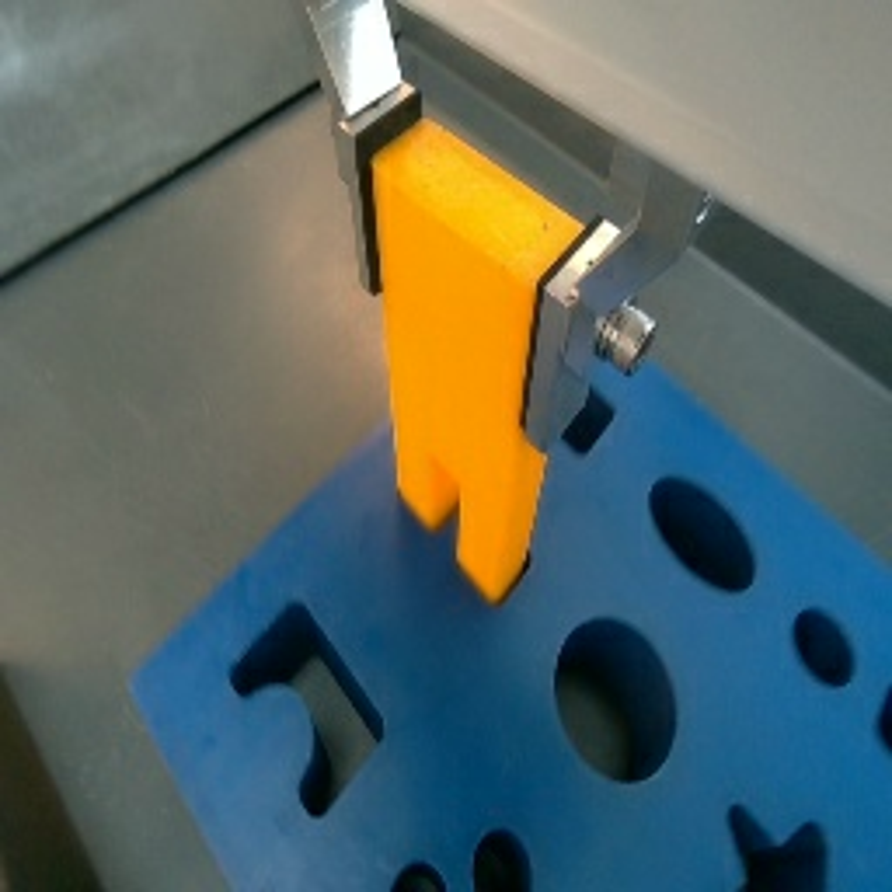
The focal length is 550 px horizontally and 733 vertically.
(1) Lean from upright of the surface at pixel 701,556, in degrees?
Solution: approx. 1 degree
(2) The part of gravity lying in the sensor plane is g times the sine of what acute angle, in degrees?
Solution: approx. 34 degrees
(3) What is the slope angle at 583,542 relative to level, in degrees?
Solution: approx. 1 degree
